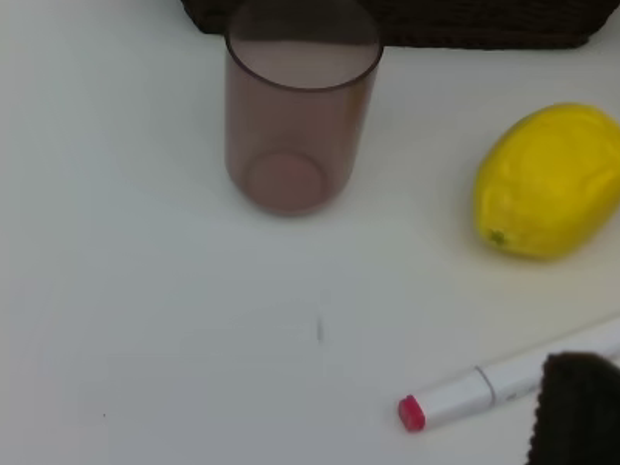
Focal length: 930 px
Which is nearer the fingertip pads, the yellow lemon located at column 555, row 179 or the brownish cup located at column 300, row 101? Answer: brownish cup
How far does the arm still need to advance before the fingertips are even with the red-capped marker located at column 514, row 376? Report lengths in cm. Just the number. Answer: 22.3
Should the TCP slide left or right to align with the red-capped marker located at column 514, row 376? Answer: right
